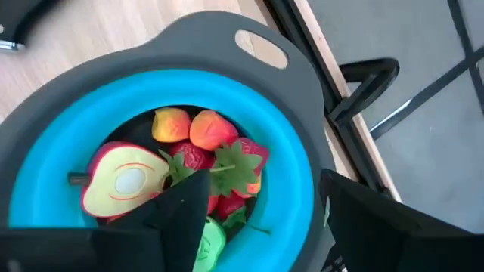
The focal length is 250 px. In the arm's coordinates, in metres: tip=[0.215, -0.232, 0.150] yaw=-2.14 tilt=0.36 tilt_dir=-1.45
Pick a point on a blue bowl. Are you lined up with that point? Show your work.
Blue bowl: pixel (303, 181)
Going straight down, the gripper lands at: (232, 152)
Gap right in the picture ≈ 0.050 m
Gap up in the picture ≈ -0.023 m
Picture right, in the arm's axes = (cos(yaw), sin(yaw)) = (cos(-2.14), sin(-2.14)) = (-0.539, -0.842)
Picture up, in the arm's axes = (-sin(yaw), cos(yaw)) = (0.842, -0.539)
Move = gap right × picture right + gap up × picture up = 0.050 × (-0.539, -0.842) + (-0.023) × (0.842, -0.539) = (-0.046, -0.030) m
New position = tip + move = (0.215, -0.232) + (-0.046, -0.030) = (0.169, -0.262) m
Length of the move = √((-0.046)² + (-0.030)²) = 0.055 m
Lined up (within 0.02 m)? 0.055 ≥ 0.02, so no
